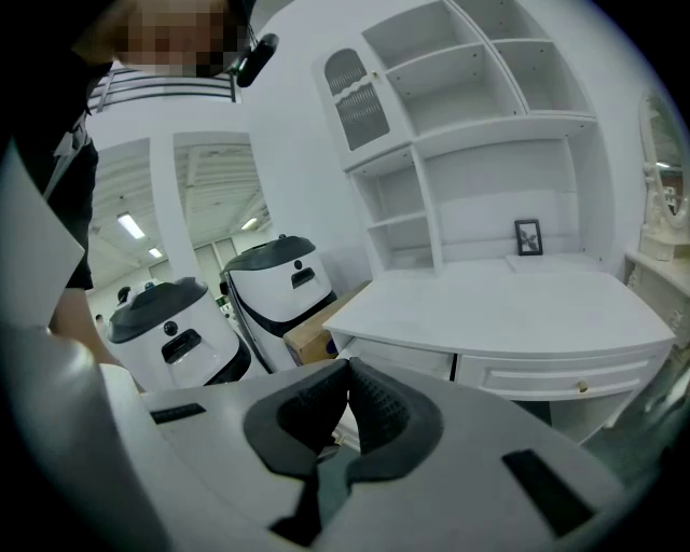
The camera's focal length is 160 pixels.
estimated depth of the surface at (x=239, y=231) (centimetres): 458.0
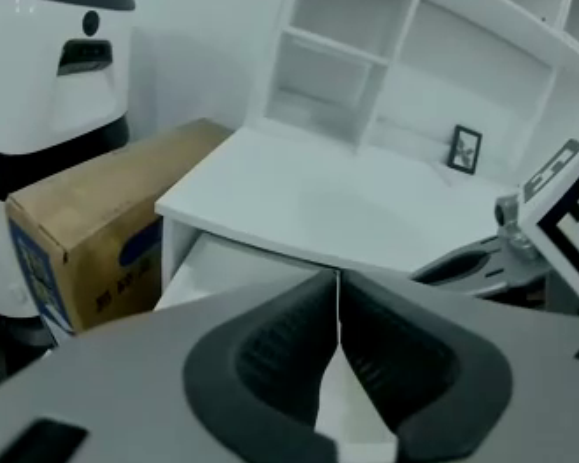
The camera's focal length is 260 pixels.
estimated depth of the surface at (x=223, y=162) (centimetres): 46.1
